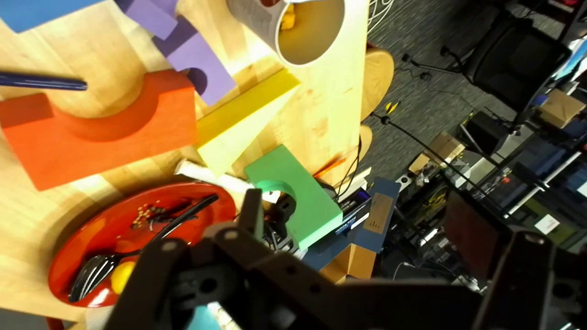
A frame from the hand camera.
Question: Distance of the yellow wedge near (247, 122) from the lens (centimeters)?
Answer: About 40.6 cm

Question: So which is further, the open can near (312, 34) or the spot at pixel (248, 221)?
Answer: The open can near (312, 34)

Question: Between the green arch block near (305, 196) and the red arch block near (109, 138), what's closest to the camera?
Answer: The red arch block

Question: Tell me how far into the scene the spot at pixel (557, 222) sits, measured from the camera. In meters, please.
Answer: About 4.858 m

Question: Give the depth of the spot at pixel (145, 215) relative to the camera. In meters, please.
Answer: About 0.454 m

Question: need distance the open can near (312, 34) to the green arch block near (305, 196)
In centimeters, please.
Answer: About 24.1 cm

